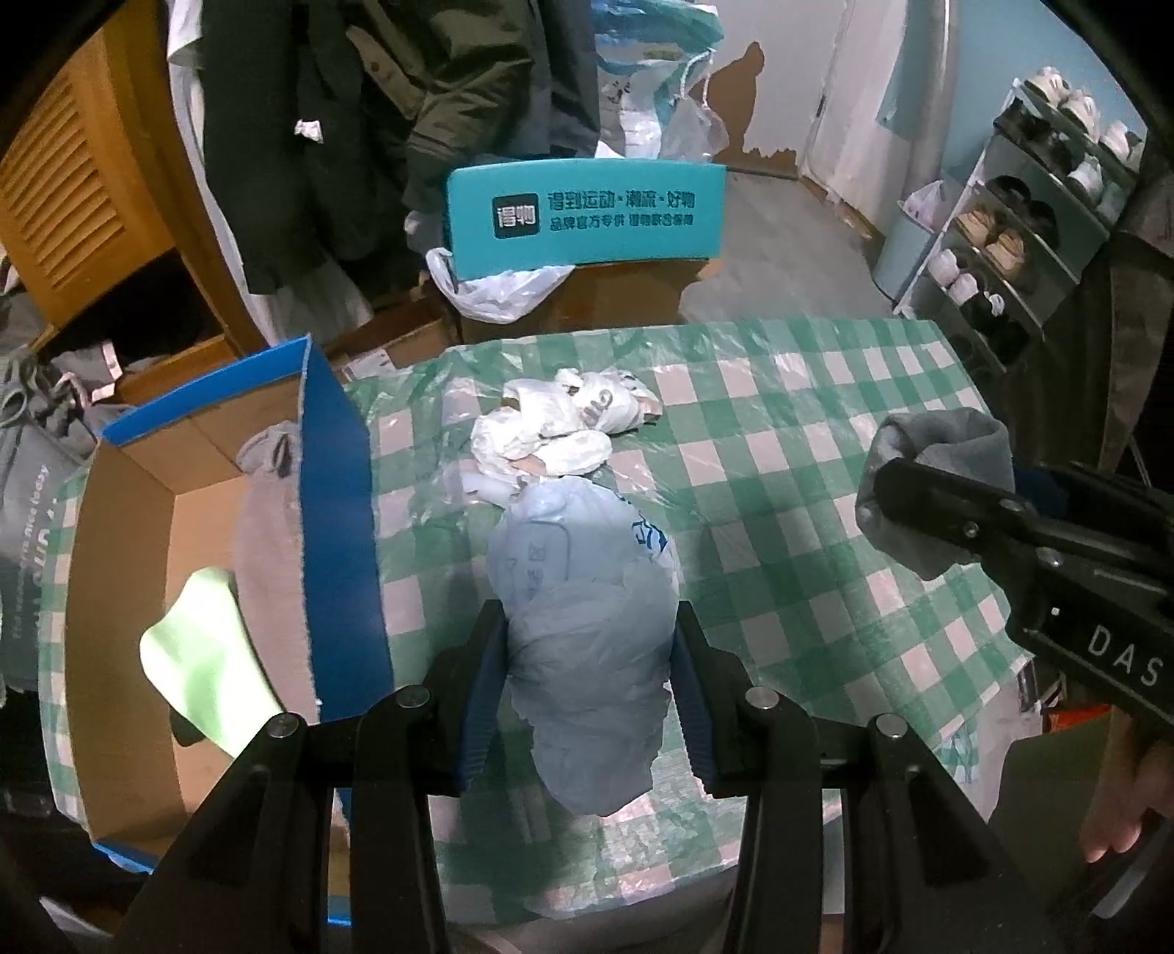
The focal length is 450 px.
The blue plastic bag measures 41 mm across.
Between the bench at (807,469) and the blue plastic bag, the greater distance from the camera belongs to the bench.
